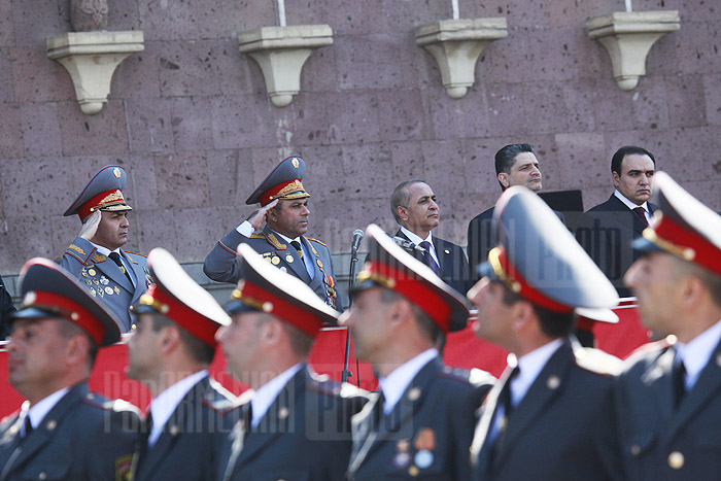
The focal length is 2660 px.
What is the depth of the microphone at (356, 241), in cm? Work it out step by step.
Edges: (359, 228), (356, 254)
Actual span across the line of sight ~ 15.3 cm
Span in the image = sqrt((359 - 356)**2 + (254 - 228)**2) = 26 px
Depth = focal length * actual span / span in the image = 2660 * 15.3 / 26 = 1565.3 cm
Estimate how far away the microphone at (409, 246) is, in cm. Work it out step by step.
Edges: (392, 237), (425, 255)
Actual span across the line of sight ~ 22.5 cm
Span in the image = sqrt((425 - 392)**2 + (255 - 237)**2) = 38 px
Depth = focal length * actual span / span in the image = 2660 * 22.5 / 38 = 1575.0 cm
